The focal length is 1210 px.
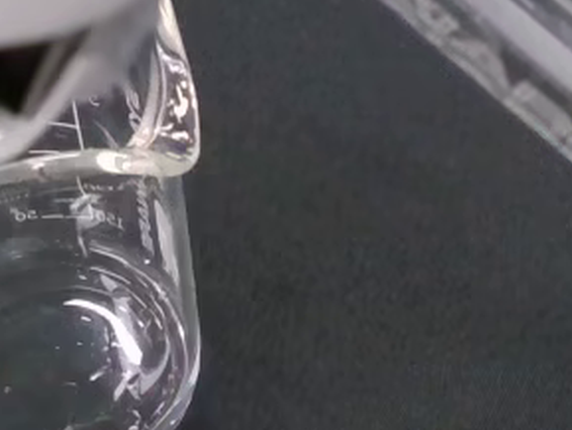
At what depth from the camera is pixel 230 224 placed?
0.903 ft

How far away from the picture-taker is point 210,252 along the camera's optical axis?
0.888 feet

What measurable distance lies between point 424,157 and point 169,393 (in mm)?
87

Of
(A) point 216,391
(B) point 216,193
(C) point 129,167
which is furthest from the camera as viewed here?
(B) point 216,193

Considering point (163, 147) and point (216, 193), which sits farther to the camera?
point (216, 193)

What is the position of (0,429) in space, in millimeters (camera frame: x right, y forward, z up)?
(-57, 239, -43)

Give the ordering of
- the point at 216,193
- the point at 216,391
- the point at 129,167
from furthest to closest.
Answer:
the point at 216,193, the point at 216,391, the point at 129,167

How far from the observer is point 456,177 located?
28.4cm

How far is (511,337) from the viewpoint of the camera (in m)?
0.257

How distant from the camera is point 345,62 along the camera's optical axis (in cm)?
30.8

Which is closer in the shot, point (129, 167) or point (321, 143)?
point (129, 167)

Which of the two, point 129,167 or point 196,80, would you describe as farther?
point 196,80

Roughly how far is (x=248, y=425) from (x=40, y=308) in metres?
0.051

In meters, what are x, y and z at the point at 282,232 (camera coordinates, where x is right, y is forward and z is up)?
(-0.001, 0.274, -0.004)

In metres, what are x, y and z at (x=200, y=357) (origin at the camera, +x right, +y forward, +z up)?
(-0.018, 0.253, -0.030)

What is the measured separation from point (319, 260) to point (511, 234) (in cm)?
4.4

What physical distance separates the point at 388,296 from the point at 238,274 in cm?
3.3

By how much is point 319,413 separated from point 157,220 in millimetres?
51

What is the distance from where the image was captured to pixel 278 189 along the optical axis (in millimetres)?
282

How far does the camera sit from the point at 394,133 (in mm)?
293

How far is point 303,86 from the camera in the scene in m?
0.303

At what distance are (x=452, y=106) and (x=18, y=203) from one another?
111 mm

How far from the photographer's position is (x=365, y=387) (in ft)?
0.817
